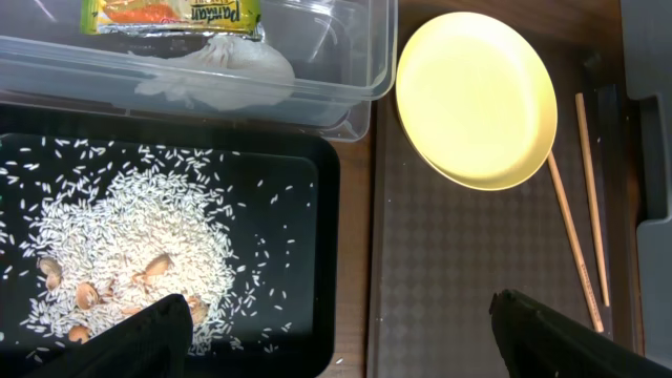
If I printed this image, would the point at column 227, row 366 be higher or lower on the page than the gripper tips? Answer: Lower.
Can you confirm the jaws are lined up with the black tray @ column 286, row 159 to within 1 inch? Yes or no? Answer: No.
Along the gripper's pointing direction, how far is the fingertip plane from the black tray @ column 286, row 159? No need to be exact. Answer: 0.21 meters.
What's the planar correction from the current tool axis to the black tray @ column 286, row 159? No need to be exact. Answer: Left 0.05 meters, down 0.04 meters.
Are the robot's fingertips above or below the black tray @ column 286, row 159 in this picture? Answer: Below.
